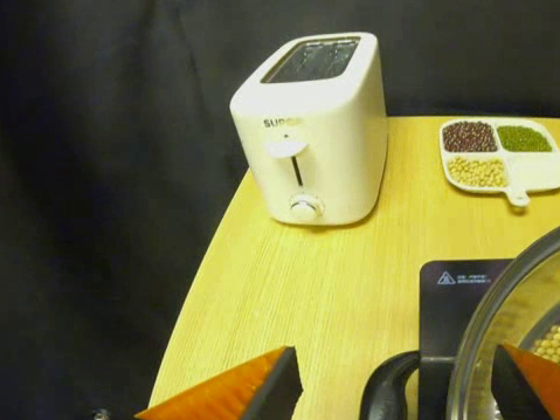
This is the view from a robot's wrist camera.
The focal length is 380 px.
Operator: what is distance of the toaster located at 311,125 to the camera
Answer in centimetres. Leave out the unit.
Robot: 30.5
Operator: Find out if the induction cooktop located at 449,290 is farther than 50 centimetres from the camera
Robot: No.
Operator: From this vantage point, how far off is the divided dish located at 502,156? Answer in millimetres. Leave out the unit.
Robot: 397
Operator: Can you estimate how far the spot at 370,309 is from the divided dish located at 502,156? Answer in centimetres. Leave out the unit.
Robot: 27.7
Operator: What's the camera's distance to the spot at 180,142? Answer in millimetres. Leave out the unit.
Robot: 540
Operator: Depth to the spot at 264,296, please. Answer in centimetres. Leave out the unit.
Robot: 35.2
